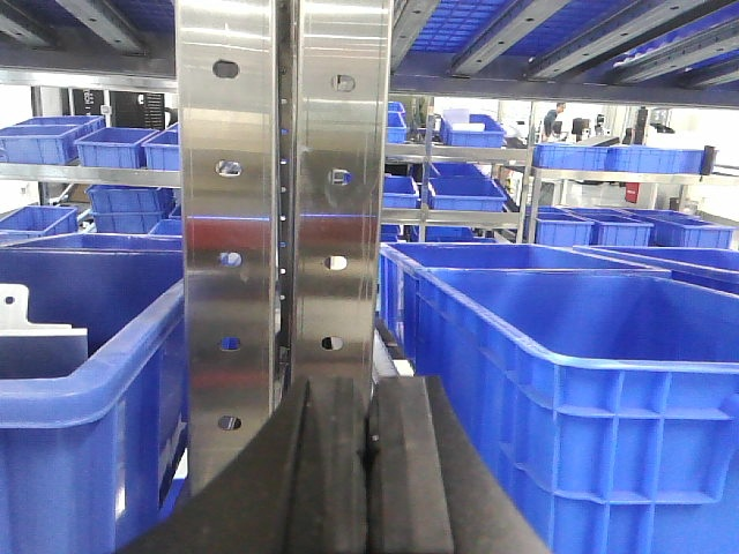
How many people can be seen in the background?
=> One
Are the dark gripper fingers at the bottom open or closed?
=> Closed, or very nearly
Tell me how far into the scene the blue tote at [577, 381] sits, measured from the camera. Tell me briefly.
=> The blue tote at [577, 381] sits about 28.8 cm away.
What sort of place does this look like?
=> A warehouse or workshop with storage racks
